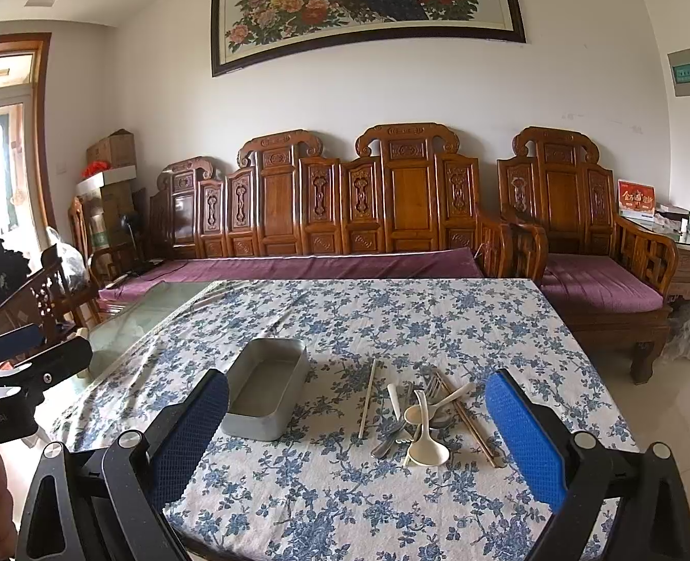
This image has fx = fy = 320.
Input: what depth is the point at (145,145) at
Tell me briefly.
Output: Roughly 1.80 m from the viewpoint.
Input: Give me the range from the camera to the point at (256,255). Tell me briefly.
Output: The depth is 1.73 m.
Input: What distance is the point at (139,411) from the camera at? Tell me briefly.
Output: Close to 0.47 m.
Input: Please report the distance between the lens and the point at (330,201). Tell me briefly.
Output: I'd say 1.58 m.
Input: Along the viewing direction, how far away is the point at (337,173)? Tell me briefly.
Output: Close to 1.55 m.
